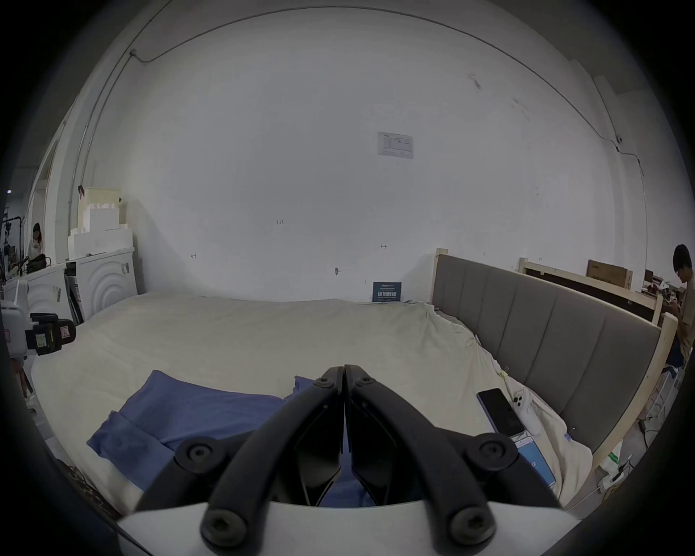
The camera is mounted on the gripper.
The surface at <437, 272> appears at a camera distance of 110.9 centimetres.
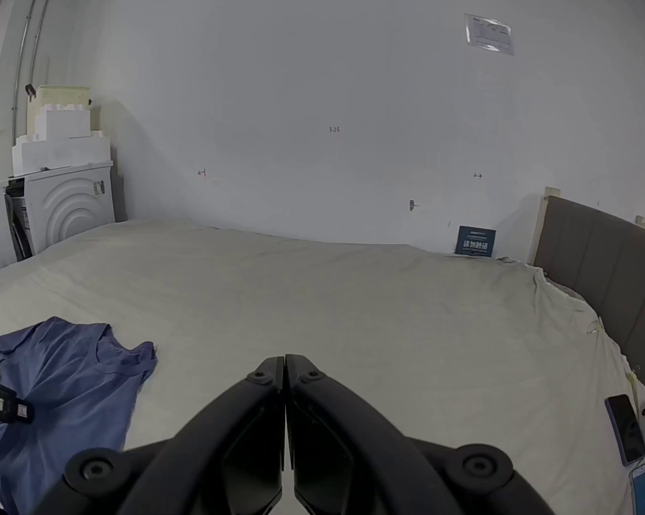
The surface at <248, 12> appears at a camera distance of 86.5 centimetres.
